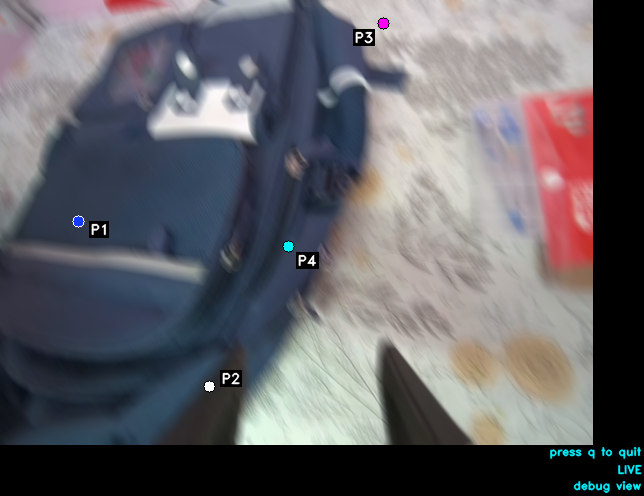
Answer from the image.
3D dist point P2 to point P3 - 389 mm.
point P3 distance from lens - 306 mm.
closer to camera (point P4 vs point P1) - Point P4.
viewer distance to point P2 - 75 mm.
